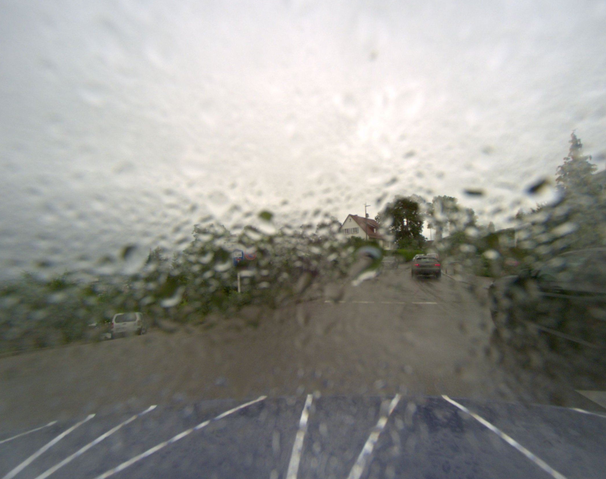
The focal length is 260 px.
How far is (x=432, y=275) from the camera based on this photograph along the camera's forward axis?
1658 cm

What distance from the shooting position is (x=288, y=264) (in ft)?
34.8

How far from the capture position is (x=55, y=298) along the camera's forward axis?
13.7 meters

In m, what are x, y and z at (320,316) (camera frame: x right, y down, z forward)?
(0.54, 2.28, 7.61)

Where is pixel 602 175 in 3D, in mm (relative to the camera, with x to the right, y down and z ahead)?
(22066, -4675, 19070)

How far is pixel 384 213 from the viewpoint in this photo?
7299cm

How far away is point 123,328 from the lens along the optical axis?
18.1m

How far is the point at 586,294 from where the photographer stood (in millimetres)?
3227

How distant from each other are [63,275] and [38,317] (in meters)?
3.98

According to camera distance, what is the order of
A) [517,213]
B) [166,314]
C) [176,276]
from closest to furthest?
[166,314], [176,276], [517,213]

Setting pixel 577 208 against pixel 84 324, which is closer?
pixel 577 208

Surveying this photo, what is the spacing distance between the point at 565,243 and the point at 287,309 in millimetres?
14561

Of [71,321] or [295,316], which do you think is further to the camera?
[71,321]

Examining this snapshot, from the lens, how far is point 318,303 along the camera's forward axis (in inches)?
387

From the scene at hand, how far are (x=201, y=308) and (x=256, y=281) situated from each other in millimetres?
2371

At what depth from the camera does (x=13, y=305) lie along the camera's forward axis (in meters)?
12.4

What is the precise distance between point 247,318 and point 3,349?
33.9 ft

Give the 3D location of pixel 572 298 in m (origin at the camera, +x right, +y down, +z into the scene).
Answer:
(3.59, 0.79, 3.31)

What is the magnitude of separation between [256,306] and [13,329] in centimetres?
1185

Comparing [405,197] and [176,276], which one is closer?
[176,276]

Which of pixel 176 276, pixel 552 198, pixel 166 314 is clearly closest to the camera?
pixel 552 198

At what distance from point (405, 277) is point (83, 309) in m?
22.1

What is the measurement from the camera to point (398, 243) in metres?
76.6
